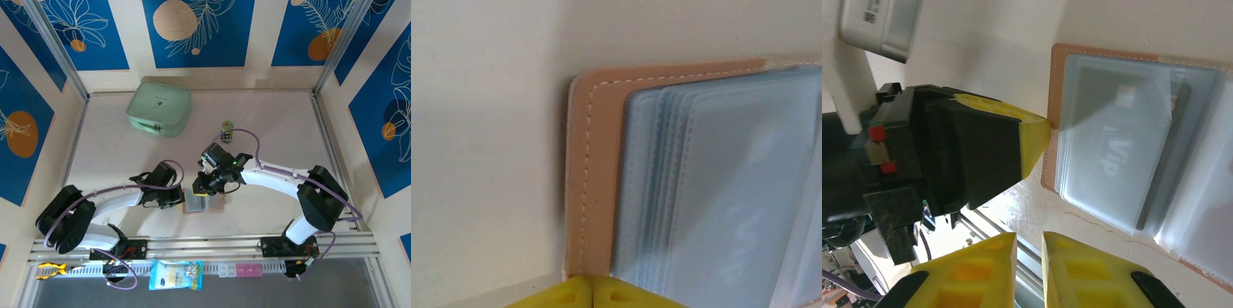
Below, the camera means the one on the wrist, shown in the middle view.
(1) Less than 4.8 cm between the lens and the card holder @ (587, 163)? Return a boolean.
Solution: false
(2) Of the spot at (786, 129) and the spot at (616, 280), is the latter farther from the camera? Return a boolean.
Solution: false
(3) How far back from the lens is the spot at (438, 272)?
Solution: 7.7 cm
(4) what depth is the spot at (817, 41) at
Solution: 12.4 cm
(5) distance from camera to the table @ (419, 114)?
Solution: 6.4 cm
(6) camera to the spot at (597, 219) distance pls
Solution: 8.8 cm
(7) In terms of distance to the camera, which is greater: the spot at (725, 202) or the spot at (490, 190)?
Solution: the spot at (725, 202)
